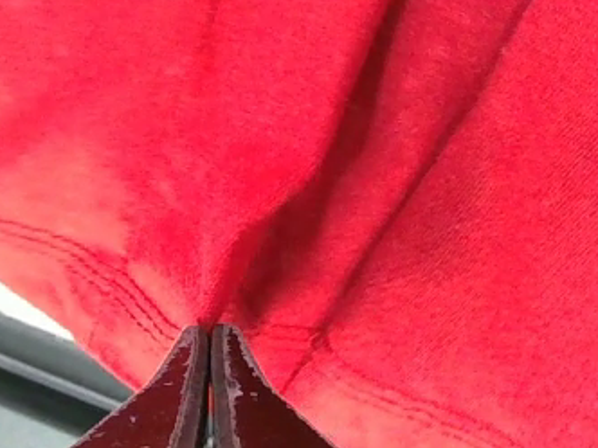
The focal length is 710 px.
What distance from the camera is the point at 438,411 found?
0.16m

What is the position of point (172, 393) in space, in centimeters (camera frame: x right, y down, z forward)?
(-1.9, 2.5, 10.2)

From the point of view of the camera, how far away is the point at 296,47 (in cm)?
13.7

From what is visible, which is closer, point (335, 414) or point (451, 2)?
point (451, 2)

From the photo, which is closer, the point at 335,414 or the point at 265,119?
the point at 265,119

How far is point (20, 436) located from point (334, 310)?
0.468ft

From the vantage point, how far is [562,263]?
145 mm

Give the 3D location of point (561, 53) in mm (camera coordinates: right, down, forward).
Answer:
(46, -30, 129)

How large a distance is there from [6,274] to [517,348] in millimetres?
130

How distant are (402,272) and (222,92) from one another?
0.05 meters

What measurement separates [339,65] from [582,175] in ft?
0.16

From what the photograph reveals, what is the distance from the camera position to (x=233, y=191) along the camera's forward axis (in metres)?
0.15

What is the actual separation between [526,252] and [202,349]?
68mm

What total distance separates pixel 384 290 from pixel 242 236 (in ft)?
0.11

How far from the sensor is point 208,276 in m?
0.15

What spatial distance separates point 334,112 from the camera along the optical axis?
14.0 cm

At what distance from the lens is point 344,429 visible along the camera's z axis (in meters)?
0.17

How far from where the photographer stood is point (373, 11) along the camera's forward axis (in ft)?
0.43

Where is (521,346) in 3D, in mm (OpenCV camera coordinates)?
(47, 26, 154)

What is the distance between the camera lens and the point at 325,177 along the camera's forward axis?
149 millimetres
